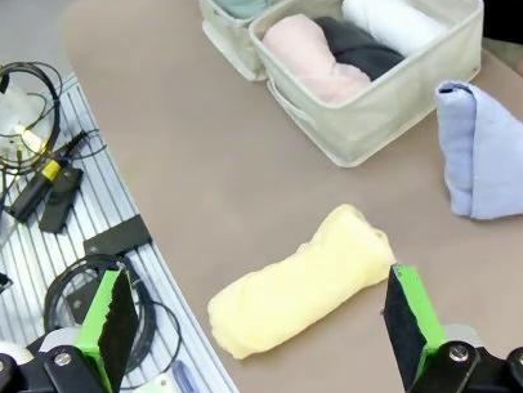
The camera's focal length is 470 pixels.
Tell me how far into the scene the yellow towel sits, measured from the camera.
Options: 0.50 metres | 0.21 metres | 0.32 metres
Answer:
0.50 metres
Give me the range from the camera to the white roll near (376,8).
Options: 0.19 metres | 0.10 metres | 0.37 metres | 0.70 metres
Answer:
0.70 metres
Length of the yellow towel?
Options: 0.46 metres | 0.23 metres
Answer:
0.23 metres
